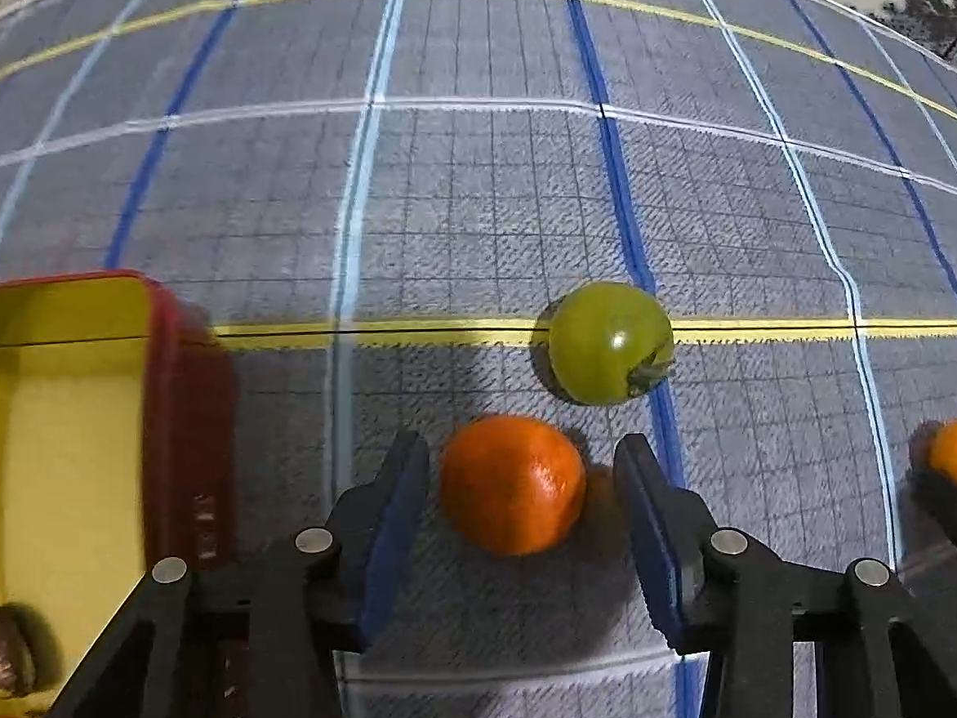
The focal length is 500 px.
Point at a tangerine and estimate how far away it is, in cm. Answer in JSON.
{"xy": [509, 474], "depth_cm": 11.6}
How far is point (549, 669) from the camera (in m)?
0.120
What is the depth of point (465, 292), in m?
0.167
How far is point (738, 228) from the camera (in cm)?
19.7
